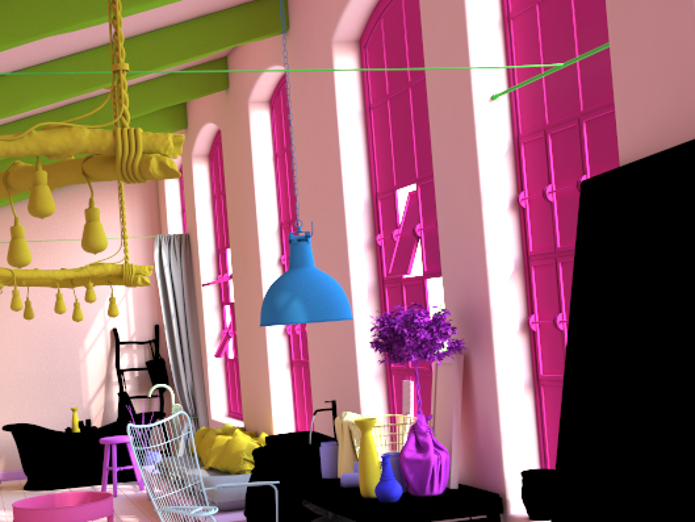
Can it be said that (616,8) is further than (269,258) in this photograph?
No

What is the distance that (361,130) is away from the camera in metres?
7.79

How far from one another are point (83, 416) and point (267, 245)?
5258 millimetres

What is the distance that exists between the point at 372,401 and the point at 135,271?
9.59 ft

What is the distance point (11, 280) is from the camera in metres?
10.3

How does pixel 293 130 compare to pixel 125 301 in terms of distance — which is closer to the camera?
pixel 293 130

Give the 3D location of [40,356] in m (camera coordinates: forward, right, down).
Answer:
(13.93, -3.75, 1.17)

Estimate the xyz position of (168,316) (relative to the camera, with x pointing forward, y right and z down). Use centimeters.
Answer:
(1264, -196, 60)

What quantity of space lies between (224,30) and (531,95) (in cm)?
342

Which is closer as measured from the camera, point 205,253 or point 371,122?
point 371,122

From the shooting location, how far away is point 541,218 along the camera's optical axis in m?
5.66

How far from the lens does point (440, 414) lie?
20.3ft

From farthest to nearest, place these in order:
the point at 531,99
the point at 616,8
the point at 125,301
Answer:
1. the point at 125,301
2. the point at 531,99
3. the point at 616,8

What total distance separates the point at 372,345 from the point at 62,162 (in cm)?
199

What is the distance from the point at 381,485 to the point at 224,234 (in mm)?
6796

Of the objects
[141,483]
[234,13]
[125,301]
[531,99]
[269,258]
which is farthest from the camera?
[125,301]

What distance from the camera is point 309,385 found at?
9503mm

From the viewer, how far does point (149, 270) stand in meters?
9.79

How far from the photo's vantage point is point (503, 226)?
19.0ft

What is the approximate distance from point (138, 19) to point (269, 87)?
2172 mm

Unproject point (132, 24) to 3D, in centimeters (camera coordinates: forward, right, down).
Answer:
(787, -147, -161)

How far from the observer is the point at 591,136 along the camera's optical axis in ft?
17.0

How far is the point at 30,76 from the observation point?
26.3 ft
